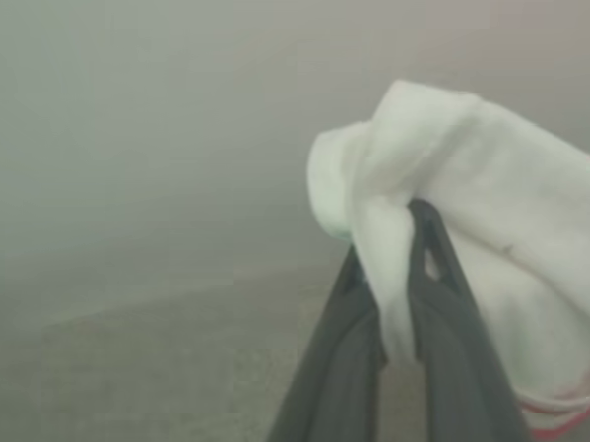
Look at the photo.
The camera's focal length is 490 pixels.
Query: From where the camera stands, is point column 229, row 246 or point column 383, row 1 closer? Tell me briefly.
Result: Point column 383, row 1 sits closer.
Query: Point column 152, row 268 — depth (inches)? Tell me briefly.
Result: About 18.4 inches.
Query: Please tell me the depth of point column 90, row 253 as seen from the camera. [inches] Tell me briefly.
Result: That's 17.8 inches.
